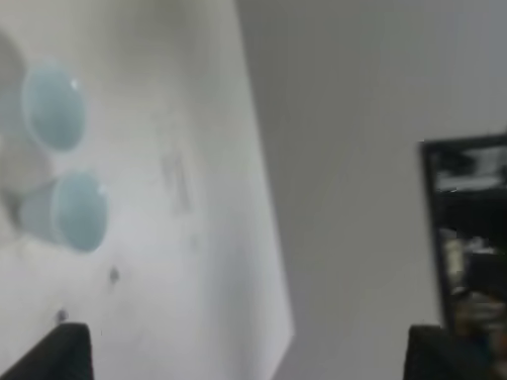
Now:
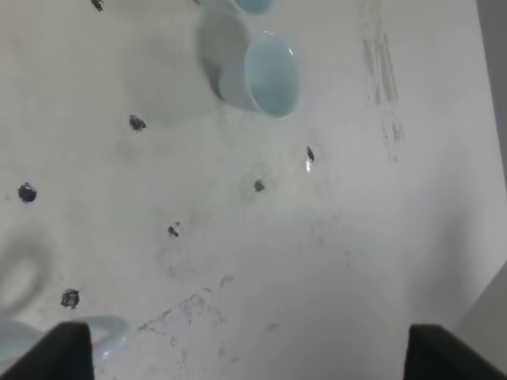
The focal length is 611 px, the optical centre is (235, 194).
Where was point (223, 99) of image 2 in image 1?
[24, 228]
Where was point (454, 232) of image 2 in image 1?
[245, 329]
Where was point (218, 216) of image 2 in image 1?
[16, 358]
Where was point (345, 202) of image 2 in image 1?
[148, 318]
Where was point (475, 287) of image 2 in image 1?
[263, 379]
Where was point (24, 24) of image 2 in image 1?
out of view
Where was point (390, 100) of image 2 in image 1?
[187, 210]
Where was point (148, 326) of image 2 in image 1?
out of view
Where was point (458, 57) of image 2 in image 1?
[243, 164]
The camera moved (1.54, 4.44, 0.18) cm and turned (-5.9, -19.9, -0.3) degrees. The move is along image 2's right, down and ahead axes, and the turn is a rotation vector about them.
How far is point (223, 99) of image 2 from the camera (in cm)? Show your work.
Match in image 1: (24, 228)
Lens distortion: small
With the camera's turn undone = (24, 228) rotated by (5.9, 19.9, 0.3) degrees = (244, 164)
Disparity in y = 164 − 99 = 65 px
Pixels from centre = 164 − 194 = -30 px
Depth = (focal length × move down − pixels from centre × move ahead) / disparity = (611 × 4.44 − (-30) × 0.18) / 65 = (2712.84 − (-5.4)) / 65 = 2718.24 / 65 = 41.8 cm
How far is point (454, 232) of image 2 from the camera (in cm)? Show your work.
Match in image 1: (245, 329)
Lens distortion: small
With the camera's turn undone = (245, 329) rotated by (5.9, 19.9, 0.3) degrees = (465, 271)
Disparity in y = 271 − 232 = 39 px
Pixels from centre = 271 − 194 = 77 px
Depth = (focal length × move down − pixels from centre × move ahead) / disparity = (611 × 4.44 − 77 × 0.18) / 39 = (2712.84 − 13.86) / 39 = 2698.98 / 39 = 69.2 cm
